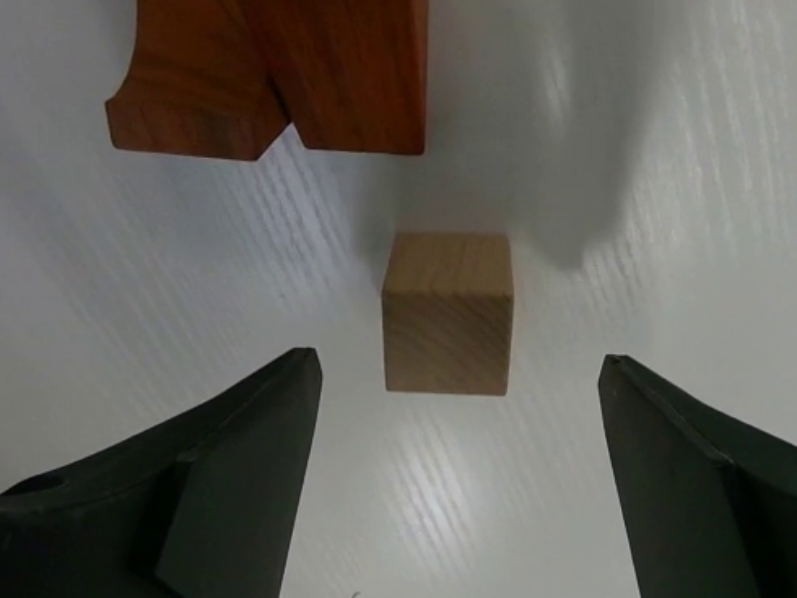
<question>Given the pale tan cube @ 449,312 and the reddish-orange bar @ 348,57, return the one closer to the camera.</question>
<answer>The reddish-orange bar.</answer>
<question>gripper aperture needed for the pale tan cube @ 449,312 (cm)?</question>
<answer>Approximately 2.9 centimeters.</answer>
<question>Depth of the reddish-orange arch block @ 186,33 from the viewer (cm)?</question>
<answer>Approximately 12.6 centimeters.</answer>
